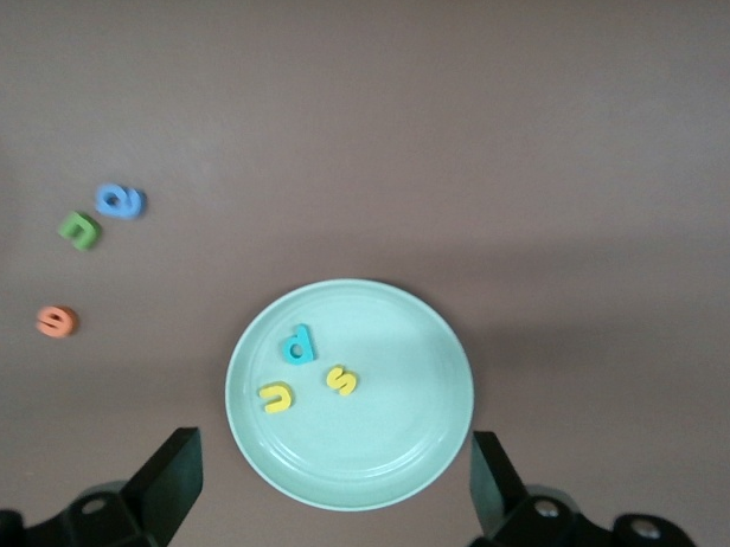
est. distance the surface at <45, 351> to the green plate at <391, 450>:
12.2 inches
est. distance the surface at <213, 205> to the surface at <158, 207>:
1.8 inches
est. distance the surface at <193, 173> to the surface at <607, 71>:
13.2 inches
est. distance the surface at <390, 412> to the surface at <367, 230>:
6.1 inches
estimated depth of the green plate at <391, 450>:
15.5 inches
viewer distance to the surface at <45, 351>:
15.4 inches
